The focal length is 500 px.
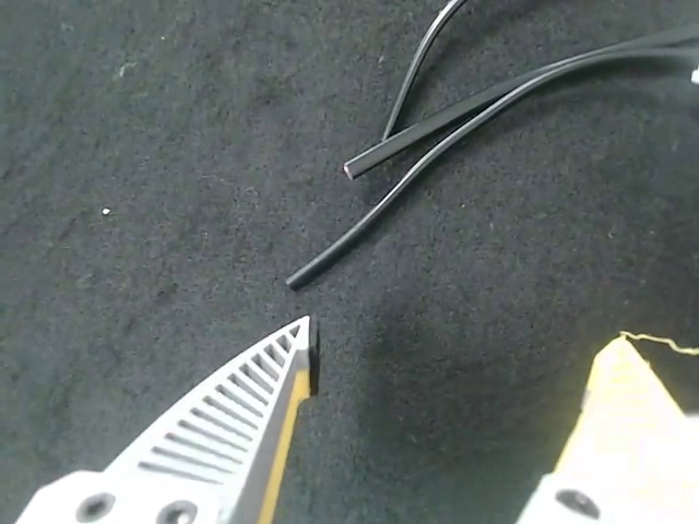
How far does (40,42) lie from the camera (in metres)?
0.189

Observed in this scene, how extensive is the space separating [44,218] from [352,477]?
0.443ft

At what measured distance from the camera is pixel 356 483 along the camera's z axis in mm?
141

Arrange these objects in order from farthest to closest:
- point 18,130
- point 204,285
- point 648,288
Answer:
1. point 18,130
2. point 204,285
3. point 648,288

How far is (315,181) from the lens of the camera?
0.525 ft

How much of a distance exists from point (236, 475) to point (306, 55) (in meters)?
0.135

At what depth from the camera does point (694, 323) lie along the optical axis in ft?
0.438

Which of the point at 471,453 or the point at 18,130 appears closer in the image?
the point at 471,453

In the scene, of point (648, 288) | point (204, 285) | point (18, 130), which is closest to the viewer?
point (648, 288)

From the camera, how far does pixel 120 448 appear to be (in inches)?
6.05

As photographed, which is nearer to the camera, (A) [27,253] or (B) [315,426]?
(B) [315,426]

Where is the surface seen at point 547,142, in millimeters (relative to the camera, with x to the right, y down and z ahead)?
(62, -34, 149)

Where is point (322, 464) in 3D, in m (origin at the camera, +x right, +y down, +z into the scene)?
(-0.005, 0.060, 0.143)

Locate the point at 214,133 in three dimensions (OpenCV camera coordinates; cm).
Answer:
(-4.2, -4.2, 17.0)

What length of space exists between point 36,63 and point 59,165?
1.72 inches

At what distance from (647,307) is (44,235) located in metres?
0.191

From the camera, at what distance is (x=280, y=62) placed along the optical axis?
6.67 inches

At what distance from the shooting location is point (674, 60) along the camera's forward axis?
0.479 feet

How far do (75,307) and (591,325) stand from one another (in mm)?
159

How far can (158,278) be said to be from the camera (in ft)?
0.534

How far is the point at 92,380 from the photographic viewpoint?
0.159m

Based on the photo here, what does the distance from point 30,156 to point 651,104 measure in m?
0.206
